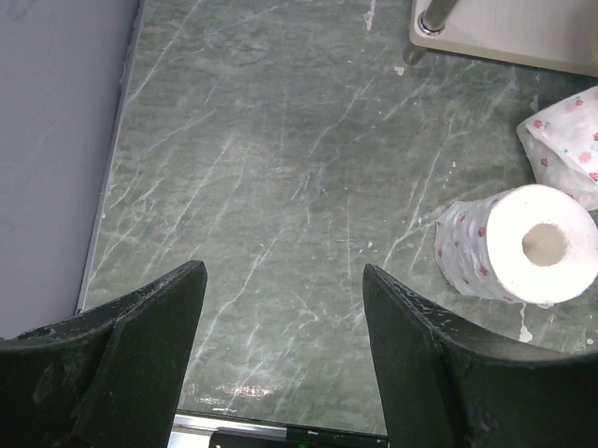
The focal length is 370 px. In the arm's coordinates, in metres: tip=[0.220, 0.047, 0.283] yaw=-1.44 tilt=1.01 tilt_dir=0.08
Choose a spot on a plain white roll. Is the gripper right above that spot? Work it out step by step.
Plain white roll: at (519, 245)
Spot straight below the gripper: (284, 274)
Error right in the picture ≈ 0.204 m
Error up in the picture ≈ 0.027 m
Picture right, in the arm's axes = (cos(yaw), sin(yaw)) = (cos(-1.44), sin(-1.44)) = (0.130, -0.991)
Picture up, in the arm's axes = (-sin(yaw), cos(yaw)) = (0.991, 0.130)
Move = error right × picture right + error up × picture up = 0.204 × (0.130, -0.991) + 0.027 × (0.991, 0.130) = (0.053, -0.199) m
Goal = tip + move = (0.220, 0.047) + (0.053, -0.199) = (0.273, -0.152) m
Length of the move = √(0.053² + (-0.199)²) = 0.206 m
Lined up (within 0.02 m)? 0.206 ≥ 0.02, so no
